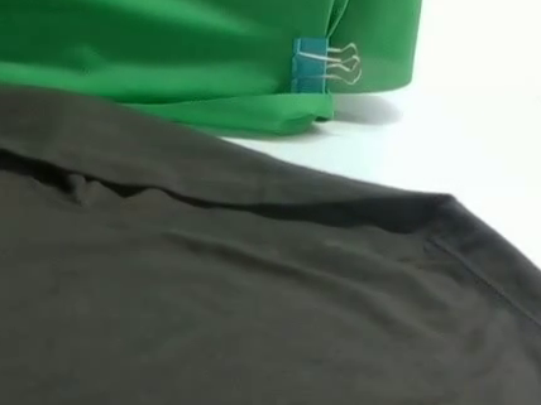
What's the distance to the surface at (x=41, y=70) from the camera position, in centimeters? Around 61.3 cm
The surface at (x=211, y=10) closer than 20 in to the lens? No
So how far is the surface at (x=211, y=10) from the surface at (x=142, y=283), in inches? Around 8.2 in
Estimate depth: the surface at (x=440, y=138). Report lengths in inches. Around 25.3 in
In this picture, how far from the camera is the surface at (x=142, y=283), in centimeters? Around 45.4 cm
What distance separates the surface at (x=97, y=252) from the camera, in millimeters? Around 469 mm
